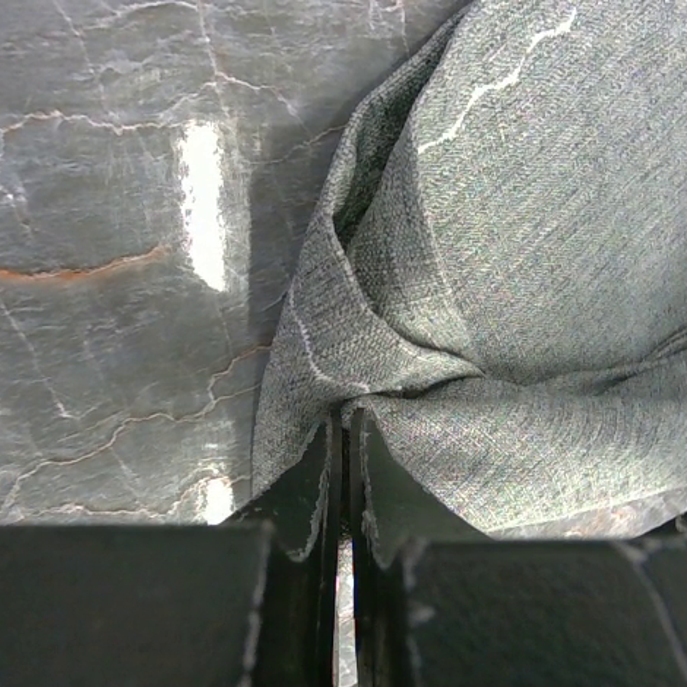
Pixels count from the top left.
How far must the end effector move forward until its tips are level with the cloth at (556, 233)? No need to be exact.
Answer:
~7 cm.
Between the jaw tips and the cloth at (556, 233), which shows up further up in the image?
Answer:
The cloth at (556, 233).
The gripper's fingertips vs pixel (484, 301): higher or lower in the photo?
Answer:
Lower.
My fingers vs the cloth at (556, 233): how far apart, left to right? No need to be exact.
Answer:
Right: 7 cm.
